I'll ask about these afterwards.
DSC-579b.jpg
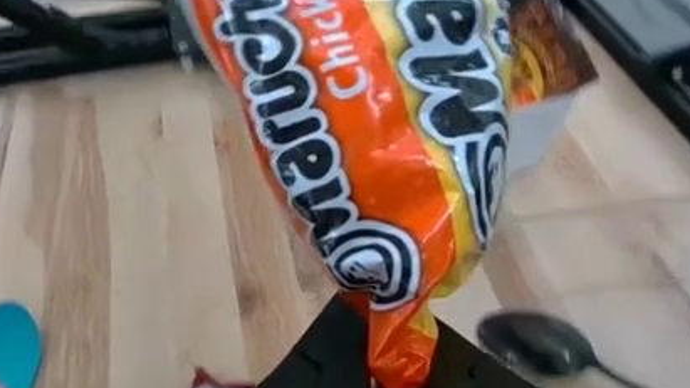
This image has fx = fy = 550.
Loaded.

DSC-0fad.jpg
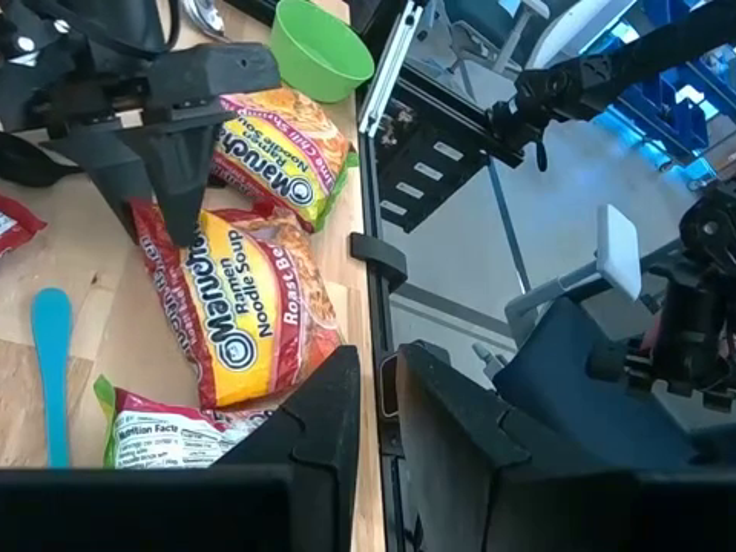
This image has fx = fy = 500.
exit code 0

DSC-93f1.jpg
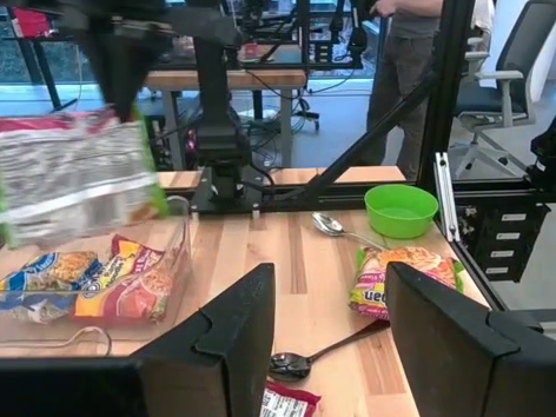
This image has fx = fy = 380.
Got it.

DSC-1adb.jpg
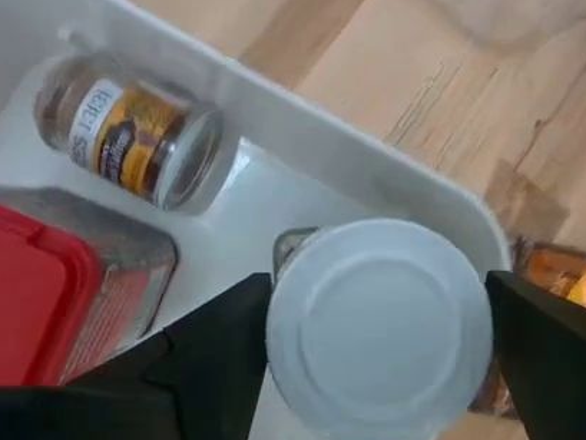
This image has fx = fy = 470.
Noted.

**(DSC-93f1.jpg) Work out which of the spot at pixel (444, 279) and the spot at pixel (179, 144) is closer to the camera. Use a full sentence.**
In the depth comparison of the spot at pixel (444, 279) and the spot at pixel (179, 144), the closer one is the spot at pixel (444, 279).

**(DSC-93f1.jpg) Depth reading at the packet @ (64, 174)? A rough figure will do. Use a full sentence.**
As far as I can tell, the packet @ (64, 174) is 29 cm from the camera.

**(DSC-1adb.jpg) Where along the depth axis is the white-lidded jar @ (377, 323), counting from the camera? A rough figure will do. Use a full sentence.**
The white-lidded jar @ (377, 323) has a depth from the camera of 9 cm.

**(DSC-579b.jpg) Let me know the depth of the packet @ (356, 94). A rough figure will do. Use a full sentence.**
The range from the camera to the packet @ (356, 94) is 8 cm.

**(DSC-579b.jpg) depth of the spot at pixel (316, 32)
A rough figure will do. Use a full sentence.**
The camera sees the spot at pixel (316, 32) at a depth of 9 cm.

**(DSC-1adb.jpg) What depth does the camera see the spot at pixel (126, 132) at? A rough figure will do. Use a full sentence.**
The camera depth at the spot at pixel (126, 132) is 16 cm.

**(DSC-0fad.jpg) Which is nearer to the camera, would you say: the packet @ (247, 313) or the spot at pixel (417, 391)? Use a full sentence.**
Depth-wise, of the packet @ (247, 313) and the spot at pixel (417, 391), the nearer is the spot at pixel (417, 391).

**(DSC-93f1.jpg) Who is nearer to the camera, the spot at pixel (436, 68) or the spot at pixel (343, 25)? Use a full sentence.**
Between the spot at pixel (436, 68) and the spot at pixel (343, 25), the one more in the foreground is the spot at pixel (436, 68).

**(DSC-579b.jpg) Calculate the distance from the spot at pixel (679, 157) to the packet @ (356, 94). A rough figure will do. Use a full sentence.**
The distance separating the spot at pixel (679, 157) and the packet @ (356, 94) is roughly 49 cm.

